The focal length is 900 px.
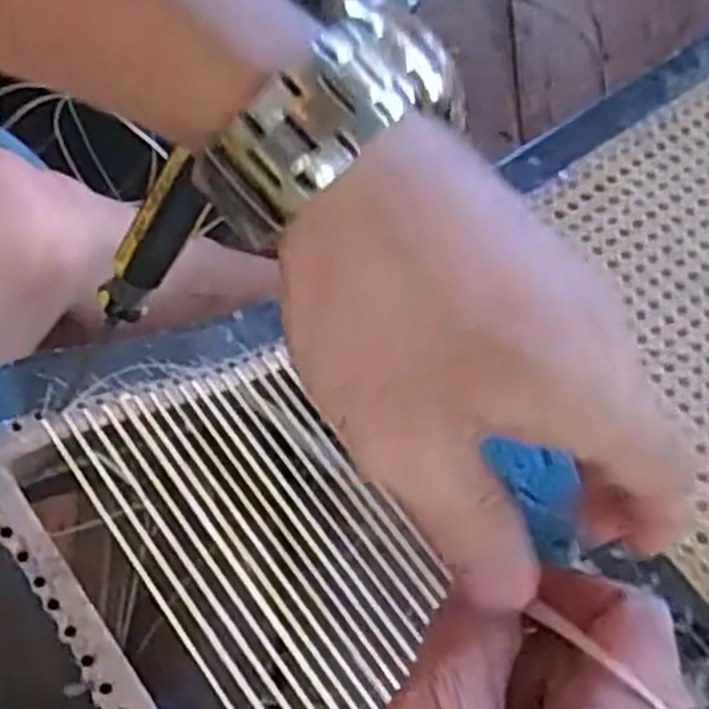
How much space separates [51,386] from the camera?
0.410m

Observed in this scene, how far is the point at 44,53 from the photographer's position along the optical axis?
0.206m

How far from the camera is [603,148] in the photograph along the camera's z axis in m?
0.678

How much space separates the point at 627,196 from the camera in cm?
66.7

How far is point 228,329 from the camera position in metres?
0.543

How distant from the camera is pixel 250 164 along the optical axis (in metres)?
0.187

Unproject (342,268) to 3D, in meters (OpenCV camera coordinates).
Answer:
(-0.004, -0.018, 0.194)

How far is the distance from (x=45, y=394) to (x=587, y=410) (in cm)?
27.1

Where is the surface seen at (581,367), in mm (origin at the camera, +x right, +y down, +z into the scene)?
(48, 3, 211)

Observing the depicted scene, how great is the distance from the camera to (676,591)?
572 mm

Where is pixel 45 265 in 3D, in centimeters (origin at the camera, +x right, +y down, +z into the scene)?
(-18.6, -5.3, 51.2)

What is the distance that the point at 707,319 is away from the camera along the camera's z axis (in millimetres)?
643

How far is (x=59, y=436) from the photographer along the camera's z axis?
0.401m
